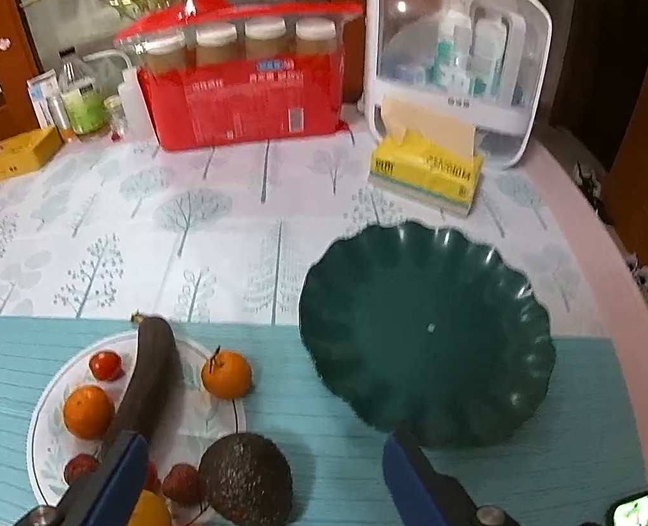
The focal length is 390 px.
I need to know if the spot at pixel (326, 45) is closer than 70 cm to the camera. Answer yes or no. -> Yes.
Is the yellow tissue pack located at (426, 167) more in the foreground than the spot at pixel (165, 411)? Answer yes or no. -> No.
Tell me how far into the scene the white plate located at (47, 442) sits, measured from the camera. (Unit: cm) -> Roughly 24.5 cm.
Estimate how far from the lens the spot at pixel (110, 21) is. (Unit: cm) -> Roughly 57.3 cm.
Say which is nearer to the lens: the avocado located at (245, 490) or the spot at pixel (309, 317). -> The avocado located at (245, 490).
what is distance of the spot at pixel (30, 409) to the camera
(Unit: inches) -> Roughly 10.4 in.
